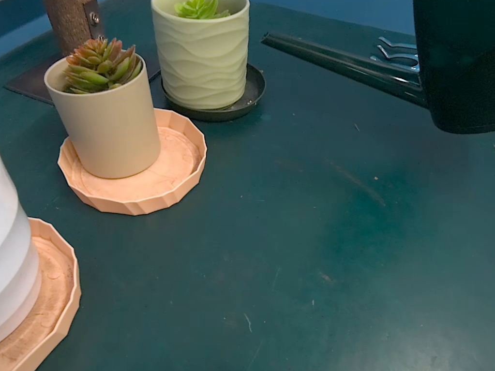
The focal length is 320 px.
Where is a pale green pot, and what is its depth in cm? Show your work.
Position in the image: (202, 60)
Edge pixels: (157, 53), (248, 48)
Apparent size = √((248 − 157)² + (53 − 48)²) = 91 px
Physical size ≈ 10.0 cm
Distance = focal length × physical size / apparent size = 320 × 10.0 / 91 = 35.2 cm
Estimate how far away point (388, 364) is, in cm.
22.9
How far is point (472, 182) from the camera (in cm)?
34.4
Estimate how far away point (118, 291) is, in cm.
25.4
